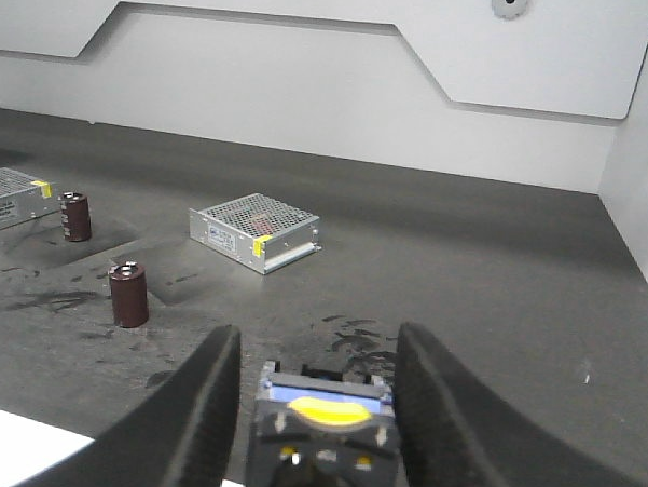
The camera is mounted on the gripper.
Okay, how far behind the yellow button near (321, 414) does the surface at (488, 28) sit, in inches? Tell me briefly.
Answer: By about 27.8 inches.
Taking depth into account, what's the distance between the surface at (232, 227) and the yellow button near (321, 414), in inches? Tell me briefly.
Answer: 19.6 inches or so.
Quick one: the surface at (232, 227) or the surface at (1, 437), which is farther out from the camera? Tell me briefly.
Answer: The surface at (232, 227), I'd say.
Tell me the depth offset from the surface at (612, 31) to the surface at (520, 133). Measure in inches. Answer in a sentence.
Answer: The surface at (520, 133) is farther by 4.9 inches.
